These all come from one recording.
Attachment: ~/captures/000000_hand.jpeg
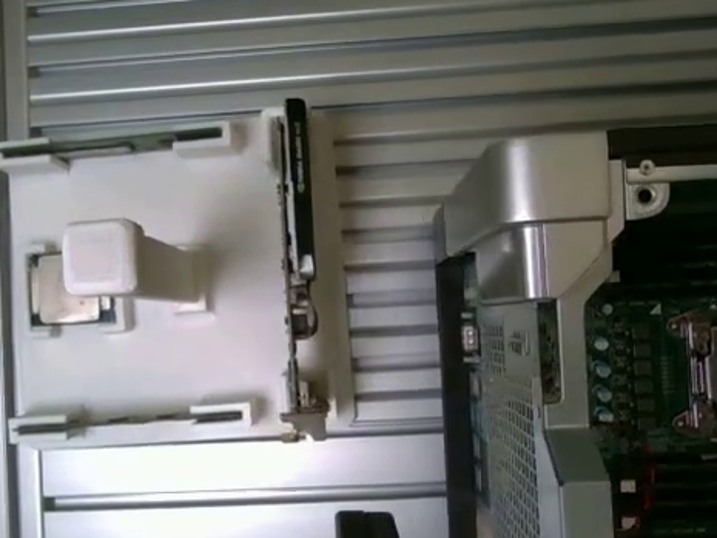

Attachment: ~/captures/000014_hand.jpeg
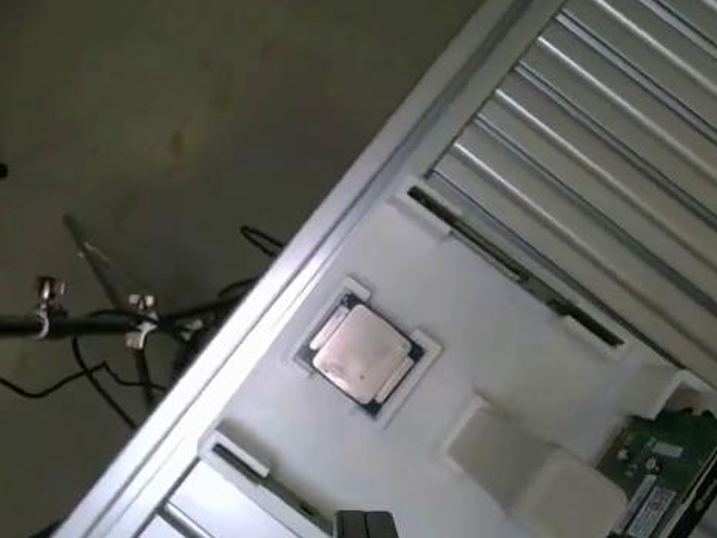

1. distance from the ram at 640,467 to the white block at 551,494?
0.129 m
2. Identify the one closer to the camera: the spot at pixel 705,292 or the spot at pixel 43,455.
the spot at pixel 705,292
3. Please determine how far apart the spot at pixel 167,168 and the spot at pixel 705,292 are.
1.049 m
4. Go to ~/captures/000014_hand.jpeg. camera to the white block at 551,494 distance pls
0.187 m
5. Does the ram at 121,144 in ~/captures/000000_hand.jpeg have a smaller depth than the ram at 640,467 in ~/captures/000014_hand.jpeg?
no
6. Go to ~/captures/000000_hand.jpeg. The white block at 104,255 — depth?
0.226 m
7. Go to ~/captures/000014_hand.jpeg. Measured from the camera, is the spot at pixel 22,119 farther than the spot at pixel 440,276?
yes
